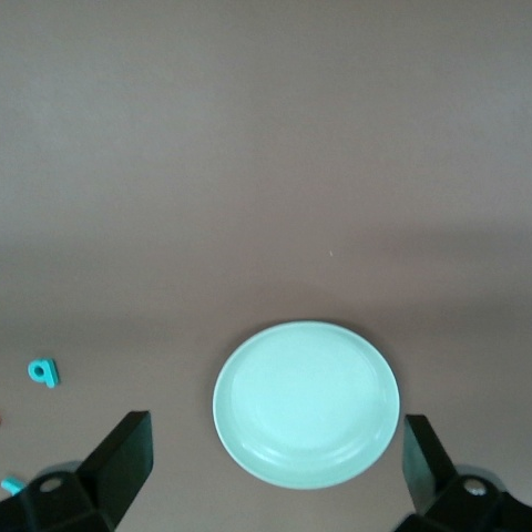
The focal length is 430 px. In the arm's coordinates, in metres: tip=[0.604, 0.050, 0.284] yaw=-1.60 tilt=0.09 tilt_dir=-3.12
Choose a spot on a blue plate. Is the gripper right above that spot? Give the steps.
Blue plate: at (305, 394)
Spot straight below the gripper: (295, 269)
Error right in the picture ≈ 0.009 m
Error up in the picture ≈ -0.141 m
Picture right, in the arm's axes = (cos(yaw), sin(yaw)) = (cos(-1.60), sin(-1.60)) = (-0.029, -1.000)
Picture up, in the arm's axes = (-sin(yaw), cos(yaw)) = (1.000, -0.029)
Move = error right · picture right + error up · picture up = 0.009 · (-0.029, -1.000) + (-0.141) · (1.000, -0.029) = (-0.141, -0.005) m
Target = tip + move = (0.604, 0.050) + (-0.141, -0.005) = (0.463, 0.045) m
Distance to move = √((-0.141)² + (-0.005)²) = 0.141 m
Lined up (within 0.02 m)? 0.141 ≥ 0.02, so no
